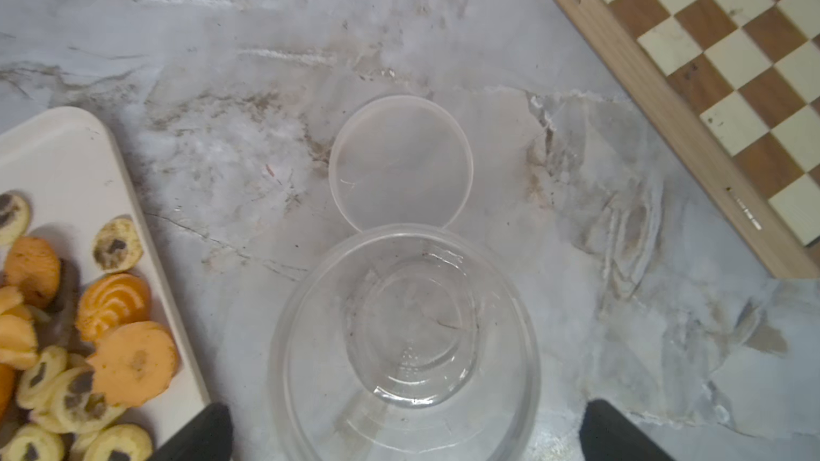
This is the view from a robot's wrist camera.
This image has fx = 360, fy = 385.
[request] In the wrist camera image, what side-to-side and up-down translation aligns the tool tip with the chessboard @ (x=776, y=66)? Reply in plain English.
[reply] 19.4 cm right and 6.8 cm up to line up with the chessboard.
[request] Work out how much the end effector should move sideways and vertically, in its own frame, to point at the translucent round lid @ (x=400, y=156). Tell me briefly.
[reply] You'd move 0.7 cm left and 2.1 cm up.
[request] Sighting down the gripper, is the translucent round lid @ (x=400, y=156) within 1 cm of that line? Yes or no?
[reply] no
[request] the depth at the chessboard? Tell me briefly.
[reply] 19.1 cm from the camera.
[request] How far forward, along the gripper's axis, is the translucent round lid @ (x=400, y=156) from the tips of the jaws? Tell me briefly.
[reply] Still 14.7 cm.
